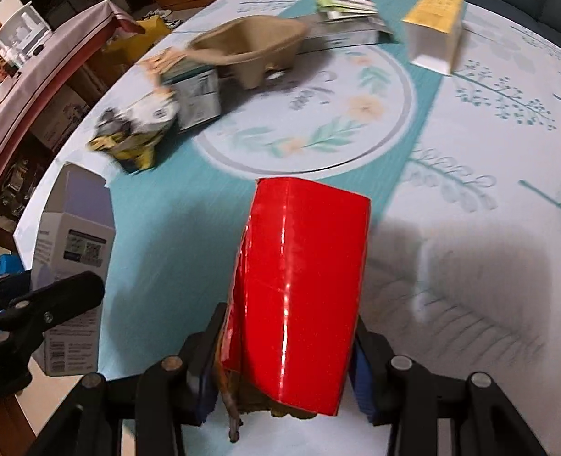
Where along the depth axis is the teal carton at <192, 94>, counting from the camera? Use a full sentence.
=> From the viewpoint of this photo, the teal carton at <192, 94> is 20.5 cm away.
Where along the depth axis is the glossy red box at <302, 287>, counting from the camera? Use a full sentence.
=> From the viewpoint of this photo, the glossy red box at <302, 287> is 8.9 cm away.
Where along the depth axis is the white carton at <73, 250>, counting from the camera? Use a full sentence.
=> From the viewpoint of this photo, the white carton at <73, 250> is 11.2 cm away.
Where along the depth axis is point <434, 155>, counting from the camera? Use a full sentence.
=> From the viewpoint of this photo, point <434, 155> is 17.6 cm away.
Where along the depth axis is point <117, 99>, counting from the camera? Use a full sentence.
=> From the viewpoint of this photo, point <117, 99> is 30.5 cm away.
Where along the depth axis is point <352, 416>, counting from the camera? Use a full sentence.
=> From the viewpoint of this photo, point <352, 416> is 12.6 cm away.
